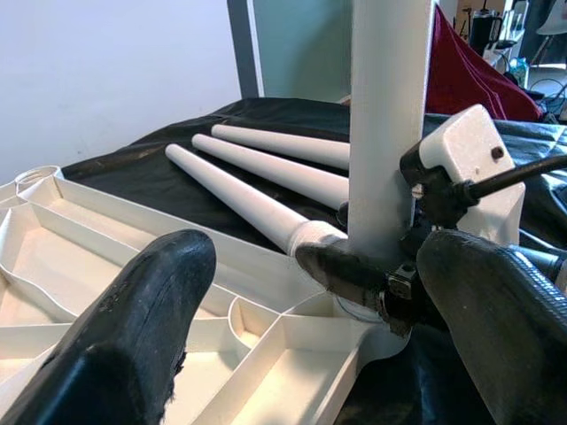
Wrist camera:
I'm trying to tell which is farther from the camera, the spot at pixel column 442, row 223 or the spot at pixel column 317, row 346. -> spot at pixel column 317, row 346
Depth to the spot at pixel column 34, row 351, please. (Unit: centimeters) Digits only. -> 24.5
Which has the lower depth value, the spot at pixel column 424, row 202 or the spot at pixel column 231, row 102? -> spot at pixel column 424, row 202
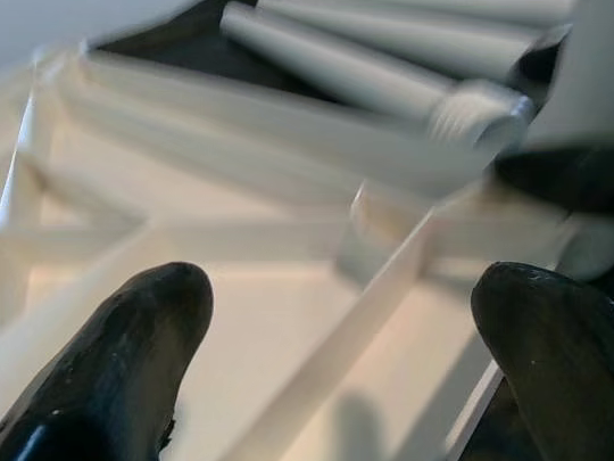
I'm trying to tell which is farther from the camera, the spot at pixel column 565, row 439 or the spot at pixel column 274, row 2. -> spot at pixel column 274, row 2
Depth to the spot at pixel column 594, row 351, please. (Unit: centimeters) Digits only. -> 6.7
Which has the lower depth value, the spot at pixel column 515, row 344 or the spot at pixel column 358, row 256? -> spot at pixel column 515, row 344
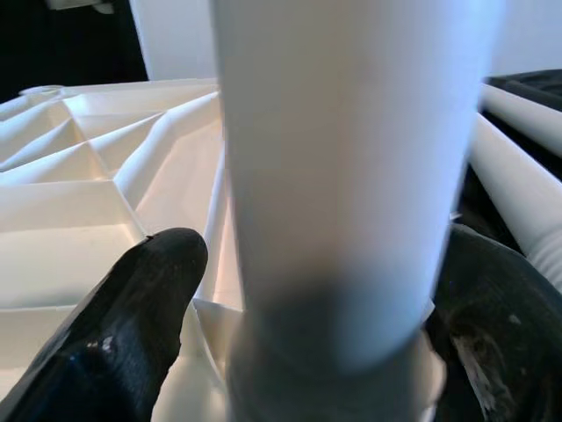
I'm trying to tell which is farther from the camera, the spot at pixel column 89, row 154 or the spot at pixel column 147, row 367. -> spot at pixel column 89, row 154
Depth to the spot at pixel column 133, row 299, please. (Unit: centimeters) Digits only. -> 6.4
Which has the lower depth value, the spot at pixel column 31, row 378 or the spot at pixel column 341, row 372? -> spot at pixel column 31, row 378
